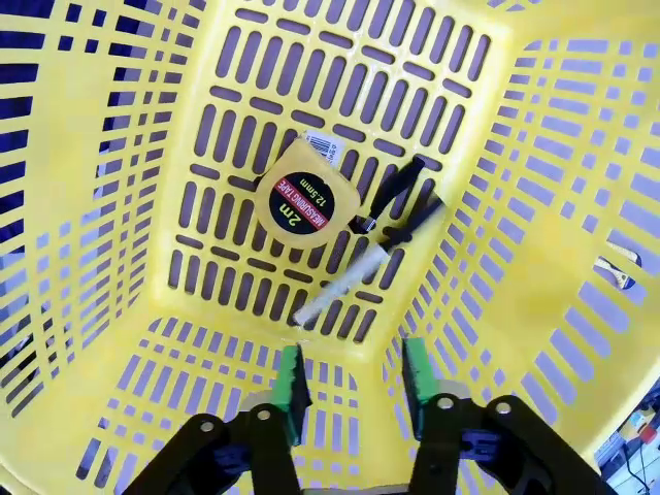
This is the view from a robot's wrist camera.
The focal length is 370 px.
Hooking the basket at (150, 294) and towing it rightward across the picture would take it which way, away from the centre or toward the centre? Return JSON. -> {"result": "toward the centre"}
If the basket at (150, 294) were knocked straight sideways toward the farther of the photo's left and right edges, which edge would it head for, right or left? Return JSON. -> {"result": "right"}
